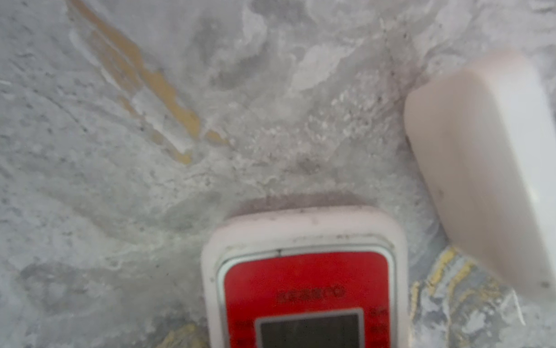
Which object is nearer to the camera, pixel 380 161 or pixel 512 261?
pixel 512 261

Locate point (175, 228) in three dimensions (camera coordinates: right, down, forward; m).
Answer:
(-0.030, 0.015, 0.093)

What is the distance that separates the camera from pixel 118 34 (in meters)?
0.089

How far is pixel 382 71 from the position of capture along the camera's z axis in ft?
0.283

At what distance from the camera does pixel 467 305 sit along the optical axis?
0.090 metres

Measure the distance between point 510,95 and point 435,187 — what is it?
35 mm

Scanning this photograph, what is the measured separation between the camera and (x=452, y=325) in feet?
0.298

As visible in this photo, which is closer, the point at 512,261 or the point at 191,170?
the point at 512,261

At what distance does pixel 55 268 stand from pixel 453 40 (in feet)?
0.429

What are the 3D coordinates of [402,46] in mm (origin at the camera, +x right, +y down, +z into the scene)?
(35, -33, 85)

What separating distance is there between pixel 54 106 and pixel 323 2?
7.8cm

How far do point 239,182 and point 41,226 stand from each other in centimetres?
5.8

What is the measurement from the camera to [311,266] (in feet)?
0.245

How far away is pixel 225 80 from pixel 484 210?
2.85 inches

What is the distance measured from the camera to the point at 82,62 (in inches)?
3.56

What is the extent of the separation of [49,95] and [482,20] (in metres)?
0.121

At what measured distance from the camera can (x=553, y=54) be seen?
8.3 cm

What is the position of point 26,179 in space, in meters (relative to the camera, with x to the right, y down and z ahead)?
(-0.069, 0.002, 0.094)

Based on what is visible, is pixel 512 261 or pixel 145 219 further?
pixel 145 219

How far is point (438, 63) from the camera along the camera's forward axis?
85 millimetres

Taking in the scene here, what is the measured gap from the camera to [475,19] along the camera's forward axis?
84 millimetres
